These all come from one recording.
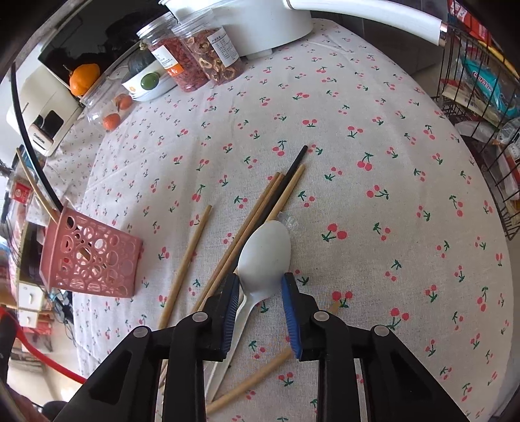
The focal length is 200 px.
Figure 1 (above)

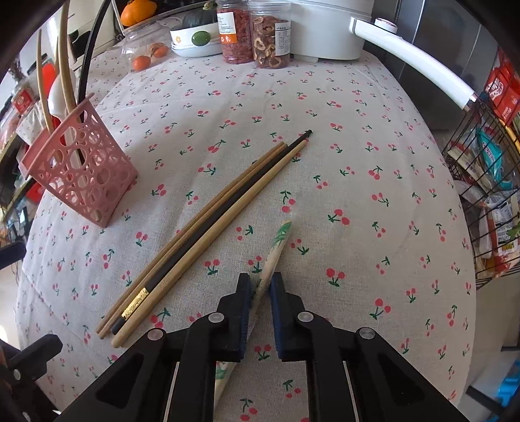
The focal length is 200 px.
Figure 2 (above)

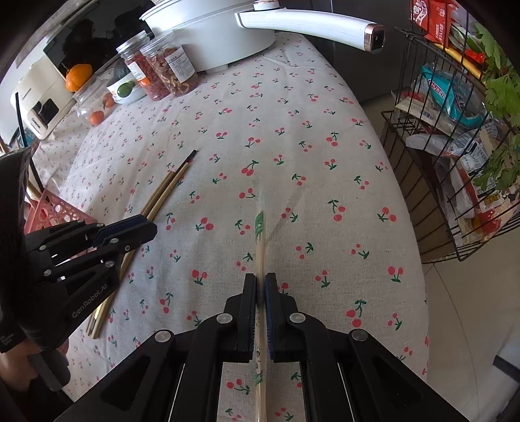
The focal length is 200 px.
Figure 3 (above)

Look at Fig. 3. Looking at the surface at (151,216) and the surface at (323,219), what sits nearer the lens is the surface at (323,219).
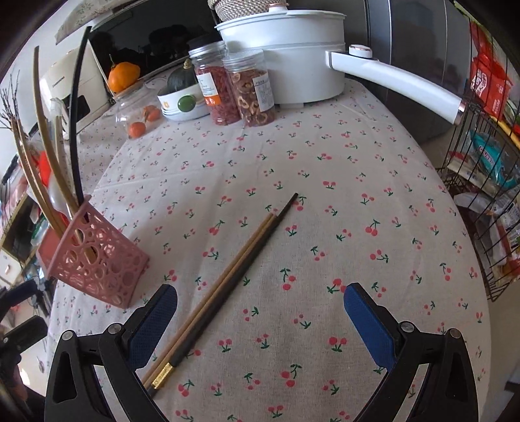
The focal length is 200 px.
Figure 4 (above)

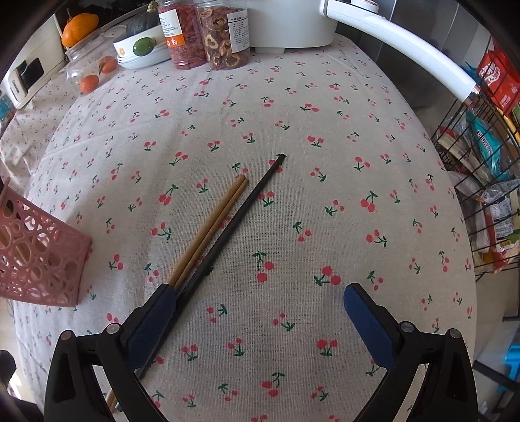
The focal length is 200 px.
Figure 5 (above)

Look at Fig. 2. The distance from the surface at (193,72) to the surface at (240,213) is 0.277 metres.
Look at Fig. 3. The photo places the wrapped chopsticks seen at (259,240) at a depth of 0.143 metres.
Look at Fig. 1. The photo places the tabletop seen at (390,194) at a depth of 0.124 metres.
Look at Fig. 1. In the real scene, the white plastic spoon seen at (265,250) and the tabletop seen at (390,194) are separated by 0.100 metres, point to point.
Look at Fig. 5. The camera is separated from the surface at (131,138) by 0.157 metres.
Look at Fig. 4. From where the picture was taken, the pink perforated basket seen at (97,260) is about 0.129 metres away.
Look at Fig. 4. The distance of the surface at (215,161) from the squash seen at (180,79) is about 0.223 metres.
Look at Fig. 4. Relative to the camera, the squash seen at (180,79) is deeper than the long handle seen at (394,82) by 0.127 metres.
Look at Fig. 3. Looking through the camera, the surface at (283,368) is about 0.111 metres away.
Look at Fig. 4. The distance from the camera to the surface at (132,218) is 0.230 metres.
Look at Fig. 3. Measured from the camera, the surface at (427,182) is 0.234 metres away.
